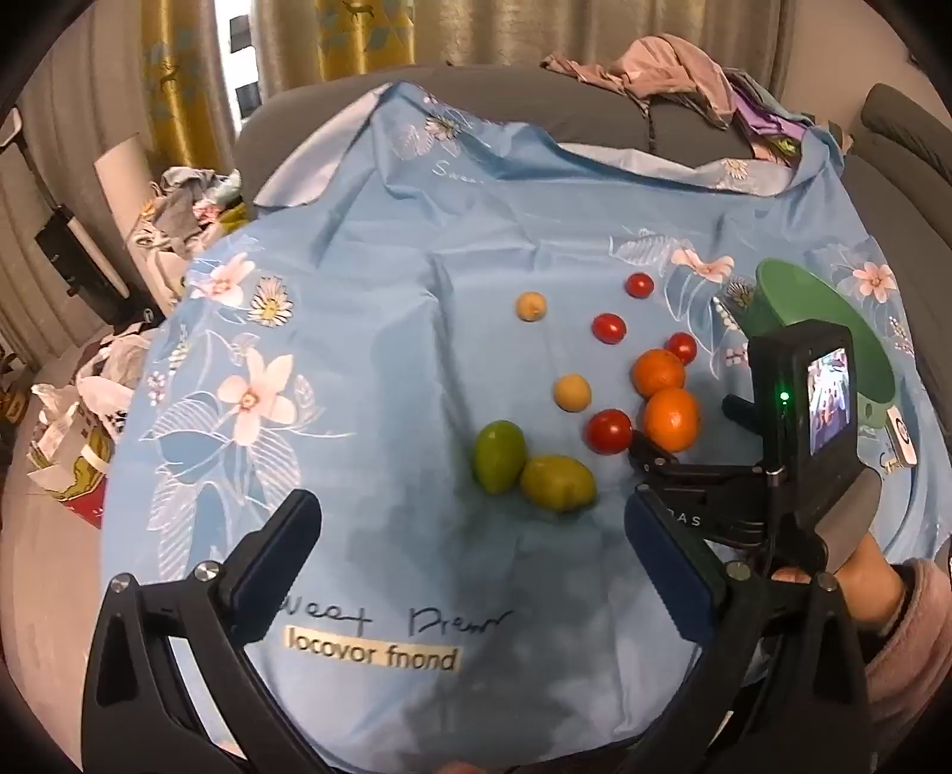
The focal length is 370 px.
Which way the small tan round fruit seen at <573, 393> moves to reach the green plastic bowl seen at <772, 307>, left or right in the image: right.
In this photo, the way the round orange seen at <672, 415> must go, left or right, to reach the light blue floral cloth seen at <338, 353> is left.
